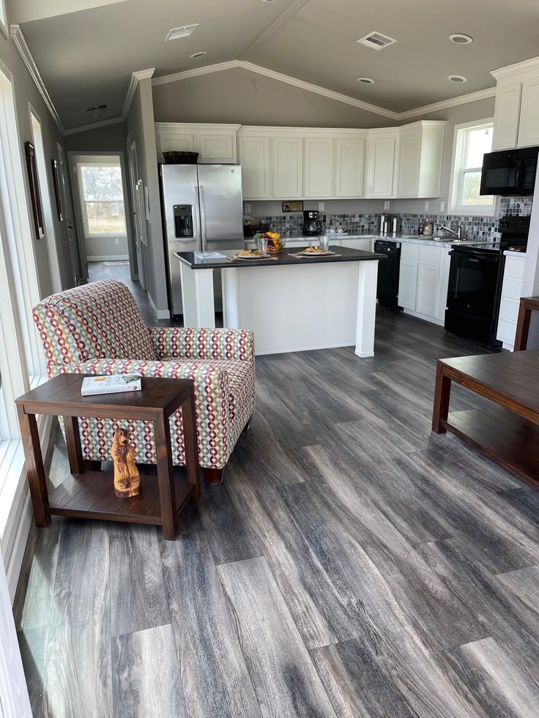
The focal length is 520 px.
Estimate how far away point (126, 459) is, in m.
2.195
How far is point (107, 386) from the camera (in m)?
2.061
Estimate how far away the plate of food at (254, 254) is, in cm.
433.6
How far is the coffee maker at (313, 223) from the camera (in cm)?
721.9
